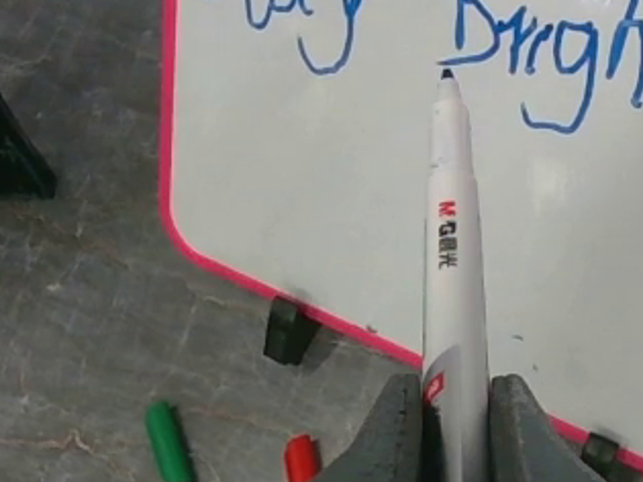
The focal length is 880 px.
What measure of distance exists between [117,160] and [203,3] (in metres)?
0.145

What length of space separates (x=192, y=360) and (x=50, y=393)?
7.4 cm

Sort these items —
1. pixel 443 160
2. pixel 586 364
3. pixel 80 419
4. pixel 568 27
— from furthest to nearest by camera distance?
1. pixel 80 419
2. pixel 586 364
3. pixel 568 27
4. pixel 443 160

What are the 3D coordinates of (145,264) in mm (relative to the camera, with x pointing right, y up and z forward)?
(-87, -13, 470)

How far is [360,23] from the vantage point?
34.1 cm

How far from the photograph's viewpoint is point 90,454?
0.438m

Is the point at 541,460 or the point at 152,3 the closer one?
the point at 541,460

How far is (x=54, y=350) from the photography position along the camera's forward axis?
0.466 meters

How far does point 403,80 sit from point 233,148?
94mm

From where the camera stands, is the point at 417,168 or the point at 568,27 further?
the point at 417,168

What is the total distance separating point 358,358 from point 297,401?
3.5cm

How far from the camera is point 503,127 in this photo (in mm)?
320

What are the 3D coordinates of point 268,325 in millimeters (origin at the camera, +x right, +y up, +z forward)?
(-24, -42, 436)

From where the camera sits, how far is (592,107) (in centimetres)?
29.8

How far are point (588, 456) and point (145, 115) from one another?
30.3cm

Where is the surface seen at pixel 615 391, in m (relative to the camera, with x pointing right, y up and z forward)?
(0.115, -0.059, 0.330)

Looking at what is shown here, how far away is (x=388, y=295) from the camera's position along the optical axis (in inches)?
14.94

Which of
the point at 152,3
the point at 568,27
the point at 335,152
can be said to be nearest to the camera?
the point at 568,27

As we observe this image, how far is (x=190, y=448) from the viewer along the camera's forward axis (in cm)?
42.4

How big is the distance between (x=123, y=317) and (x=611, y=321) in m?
0.250

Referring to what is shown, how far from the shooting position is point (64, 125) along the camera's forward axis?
1.709 ft

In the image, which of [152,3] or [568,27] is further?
[152,3]

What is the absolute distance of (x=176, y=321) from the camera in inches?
17.81
